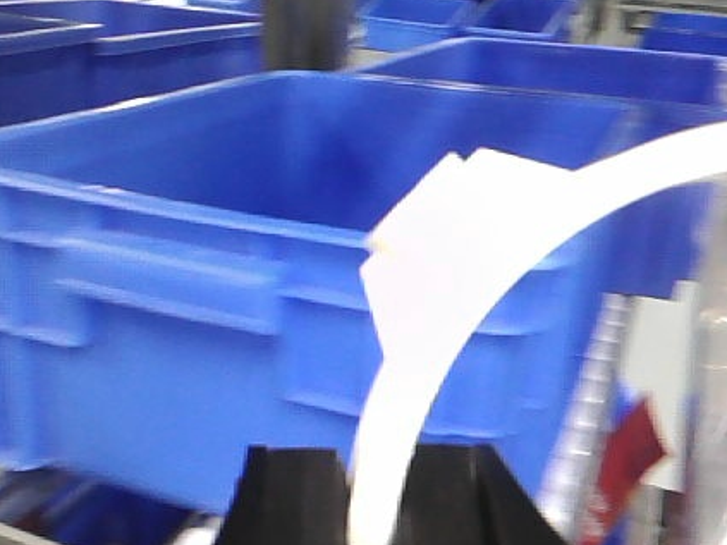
Pixel (110, 324) lies at roughly 399 millimeters from the camera.
Comparing pixel (282, 138) with pixel (265, 279), the object at greater depth is pixel (282, 138).
As the crow flies, pixel (277, 394) to the open bin at (165, 287) is 68 millimeters.
Along the camera's viewing axis, the open bin at (165, 287) is 365 millimeters out.
Measured from the camera, the closer of pixel (277, 394) and pixel (59, 138) is pixel (277, 394).
The estimated depth of pixel (107, 279) from the camera is 375 millimeters.
Pixel (698, 133) appears at a camera distance of 114 millimeters.
A string stretched from pixel (107, 279) to pixel (698, 133) would measure 305 millimeters.
